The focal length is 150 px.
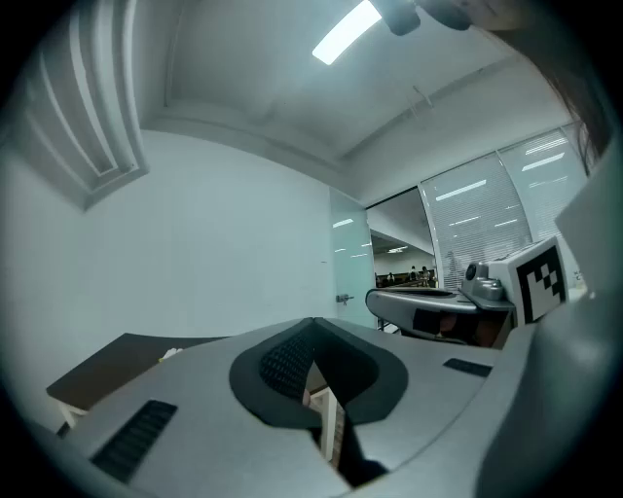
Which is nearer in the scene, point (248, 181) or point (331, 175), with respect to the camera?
point (248, 181)

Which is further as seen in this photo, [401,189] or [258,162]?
[401,189]

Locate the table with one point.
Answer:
[106, 362]

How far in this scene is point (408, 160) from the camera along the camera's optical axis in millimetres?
2001

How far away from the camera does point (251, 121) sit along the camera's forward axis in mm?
1711

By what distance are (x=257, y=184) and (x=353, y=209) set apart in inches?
61.56

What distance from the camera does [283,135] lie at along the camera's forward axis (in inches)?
80.56

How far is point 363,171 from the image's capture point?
273.8 centimetres

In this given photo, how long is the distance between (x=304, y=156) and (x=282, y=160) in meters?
0.55

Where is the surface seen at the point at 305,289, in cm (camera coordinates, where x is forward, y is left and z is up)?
(157.5, 9.8, -43.3)

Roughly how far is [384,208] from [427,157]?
1.73 meters

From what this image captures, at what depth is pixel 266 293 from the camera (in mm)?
1297

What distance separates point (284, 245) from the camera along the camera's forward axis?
5.008 feet

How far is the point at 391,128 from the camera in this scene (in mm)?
2231

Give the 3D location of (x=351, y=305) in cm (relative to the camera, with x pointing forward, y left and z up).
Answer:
(182.9, -49.0, -73.5)

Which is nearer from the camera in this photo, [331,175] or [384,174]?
[384,174]

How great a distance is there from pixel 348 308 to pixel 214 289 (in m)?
1.51

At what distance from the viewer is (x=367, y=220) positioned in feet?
8.54
